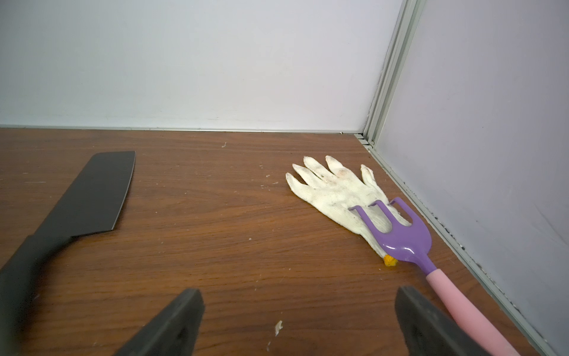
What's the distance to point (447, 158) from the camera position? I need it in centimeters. 35.0 centimeters.
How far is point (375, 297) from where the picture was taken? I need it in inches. 7.7 inches.
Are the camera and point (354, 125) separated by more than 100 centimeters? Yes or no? No.
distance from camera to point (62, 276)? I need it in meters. 0.186 meters.
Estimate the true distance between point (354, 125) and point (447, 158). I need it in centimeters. 21.8 centimeters.
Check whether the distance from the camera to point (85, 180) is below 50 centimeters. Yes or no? Yes.
